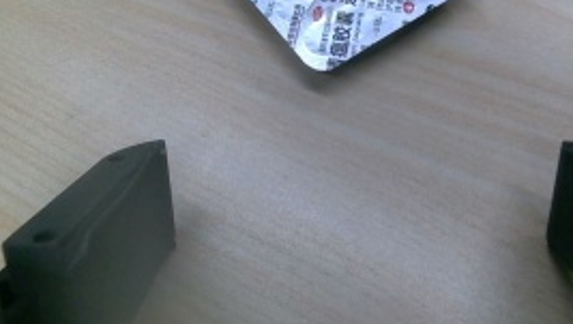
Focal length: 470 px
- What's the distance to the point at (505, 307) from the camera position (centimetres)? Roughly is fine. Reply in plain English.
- The point at (505, 307) sits 9 centimetres from the camera.
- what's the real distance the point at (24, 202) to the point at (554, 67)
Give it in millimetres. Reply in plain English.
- The straight-line distance between the point at (24, 202) and the point at (554, 67) is 137 millimetres.
